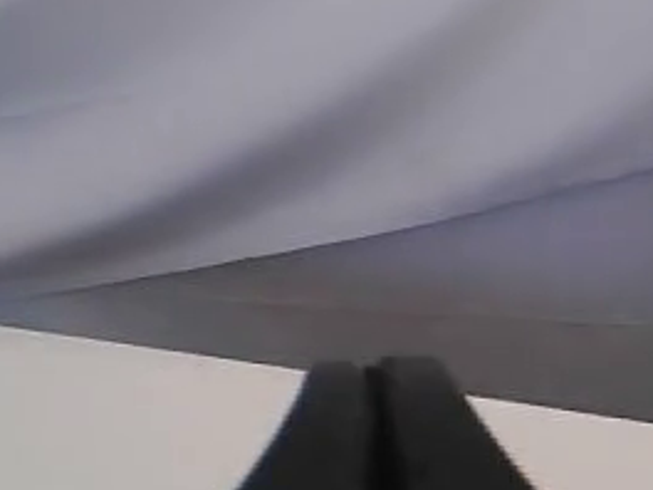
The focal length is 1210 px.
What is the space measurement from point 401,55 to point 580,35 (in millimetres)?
160

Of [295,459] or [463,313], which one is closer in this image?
[295,459]

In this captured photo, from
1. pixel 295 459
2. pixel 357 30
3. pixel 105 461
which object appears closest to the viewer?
pixel 295 459

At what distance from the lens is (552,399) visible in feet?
4.150

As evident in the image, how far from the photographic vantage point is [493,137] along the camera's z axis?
1.126 metres

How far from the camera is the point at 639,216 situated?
115.9 centimetres

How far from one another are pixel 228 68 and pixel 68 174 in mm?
198

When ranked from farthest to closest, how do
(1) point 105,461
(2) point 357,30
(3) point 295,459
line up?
(2) point 357,30
(1) point 105,461
(3) point 295,459

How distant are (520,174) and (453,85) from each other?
0.362ft

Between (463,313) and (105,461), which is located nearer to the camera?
(105,461)

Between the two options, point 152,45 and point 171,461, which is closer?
point 171,461

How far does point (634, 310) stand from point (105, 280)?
53.0 centimetres

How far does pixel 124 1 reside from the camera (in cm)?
109.7

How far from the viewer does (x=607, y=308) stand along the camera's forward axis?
120.8 cm

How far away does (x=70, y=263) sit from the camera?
1225 mm

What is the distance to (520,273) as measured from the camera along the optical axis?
1198mm

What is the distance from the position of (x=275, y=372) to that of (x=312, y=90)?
0.378m

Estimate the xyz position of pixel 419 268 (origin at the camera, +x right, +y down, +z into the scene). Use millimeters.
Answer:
(92, 23, 1205)

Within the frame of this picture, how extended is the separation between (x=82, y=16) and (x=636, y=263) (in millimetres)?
577

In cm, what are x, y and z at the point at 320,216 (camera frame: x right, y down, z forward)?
(-0.6, -2.8, 118.2)

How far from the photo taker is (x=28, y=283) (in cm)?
124.6

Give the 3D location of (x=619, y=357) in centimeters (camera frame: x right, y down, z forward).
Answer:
(29.7, 11.4, 123.3)

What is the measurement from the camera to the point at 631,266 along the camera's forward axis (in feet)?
3.884
